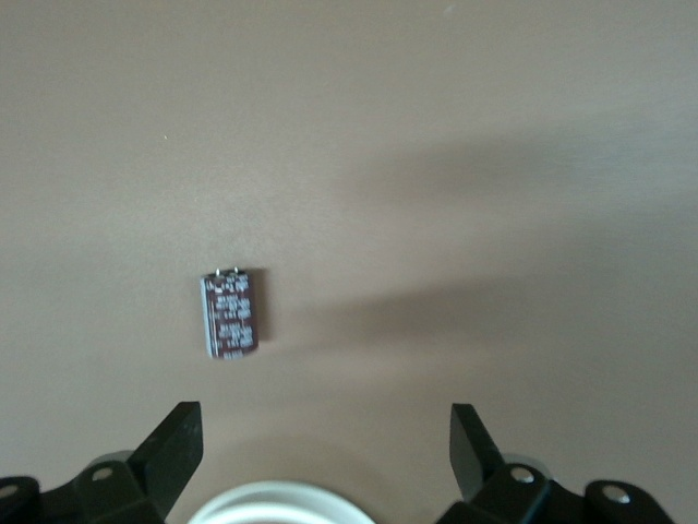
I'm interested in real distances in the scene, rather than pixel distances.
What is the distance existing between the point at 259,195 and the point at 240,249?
0.113ft

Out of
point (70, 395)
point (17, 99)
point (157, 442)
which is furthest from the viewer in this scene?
point (70, 395)

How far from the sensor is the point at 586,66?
22.7 centimetres

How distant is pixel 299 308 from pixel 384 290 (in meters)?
0.053

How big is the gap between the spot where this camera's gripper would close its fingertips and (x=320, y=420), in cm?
11.1

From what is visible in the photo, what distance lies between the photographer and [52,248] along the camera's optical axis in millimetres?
265

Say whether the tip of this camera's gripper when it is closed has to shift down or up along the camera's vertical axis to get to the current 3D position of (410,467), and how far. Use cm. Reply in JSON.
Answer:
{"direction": "down", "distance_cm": 6.6}

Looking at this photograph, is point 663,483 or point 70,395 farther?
point 70,395

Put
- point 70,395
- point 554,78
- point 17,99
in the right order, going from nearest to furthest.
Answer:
1. point 554,78
2. point 17,99
3. point 70,395

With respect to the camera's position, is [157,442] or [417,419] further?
[417,419]

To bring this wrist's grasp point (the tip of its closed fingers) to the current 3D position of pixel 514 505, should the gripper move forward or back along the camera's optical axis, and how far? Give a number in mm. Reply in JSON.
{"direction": "back", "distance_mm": 73}

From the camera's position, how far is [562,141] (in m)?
0.233

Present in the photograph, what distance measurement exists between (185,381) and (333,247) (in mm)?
130

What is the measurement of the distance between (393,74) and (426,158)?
0.164ft

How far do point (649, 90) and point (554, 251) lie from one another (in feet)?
0.323

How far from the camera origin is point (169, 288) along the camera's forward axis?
264 mm

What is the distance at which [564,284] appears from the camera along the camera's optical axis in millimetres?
245

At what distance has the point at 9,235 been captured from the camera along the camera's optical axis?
26.6 centimetres

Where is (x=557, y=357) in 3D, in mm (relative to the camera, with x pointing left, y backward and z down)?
(-123, -251, 54)

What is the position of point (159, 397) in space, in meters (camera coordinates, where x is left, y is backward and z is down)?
(0.126, -0.275, 0.086)

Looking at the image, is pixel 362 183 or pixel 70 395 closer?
pixel 362 183

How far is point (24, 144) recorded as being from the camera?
257mm

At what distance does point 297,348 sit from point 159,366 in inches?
3.60

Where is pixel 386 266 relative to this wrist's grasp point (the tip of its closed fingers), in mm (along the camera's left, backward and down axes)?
(-31, -87, -62)

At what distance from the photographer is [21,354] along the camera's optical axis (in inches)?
10.93

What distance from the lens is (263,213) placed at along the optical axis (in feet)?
0.827

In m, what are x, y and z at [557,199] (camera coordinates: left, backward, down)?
(-0.116, -0.238, -0.038)
